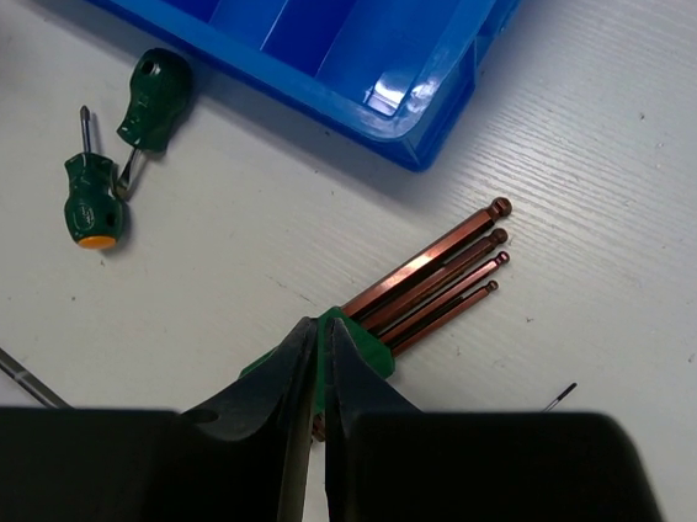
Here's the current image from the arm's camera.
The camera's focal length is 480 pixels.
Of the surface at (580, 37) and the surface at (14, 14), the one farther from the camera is the surface at (14, 14).
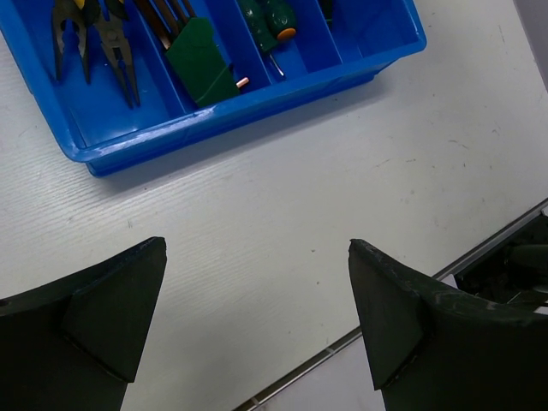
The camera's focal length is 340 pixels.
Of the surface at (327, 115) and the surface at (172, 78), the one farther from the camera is the surface at (327, 115).
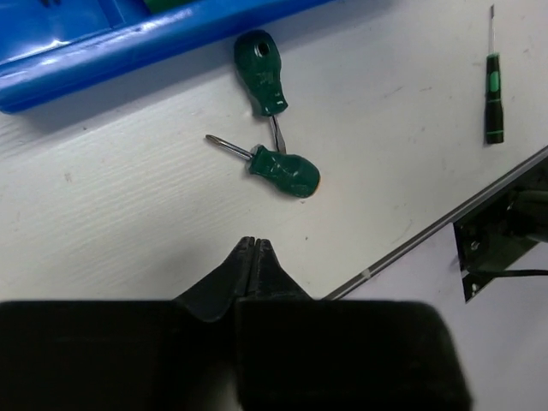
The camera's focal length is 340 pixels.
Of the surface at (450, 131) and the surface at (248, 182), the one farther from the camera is the surface at (450, 131).
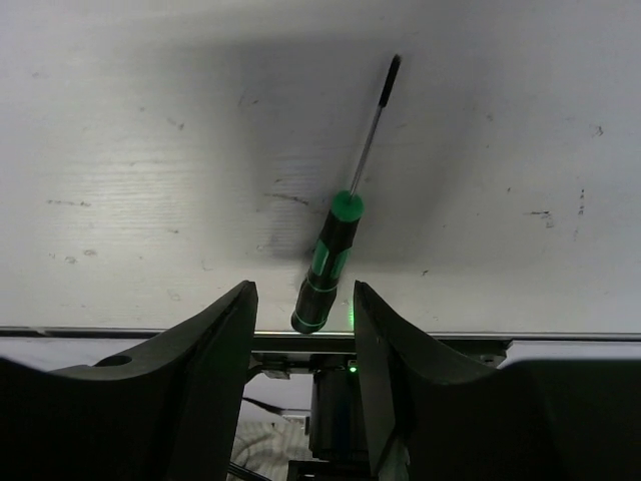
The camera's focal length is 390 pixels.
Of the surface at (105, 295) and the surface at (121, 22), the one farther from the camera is the surface at (105, 295).
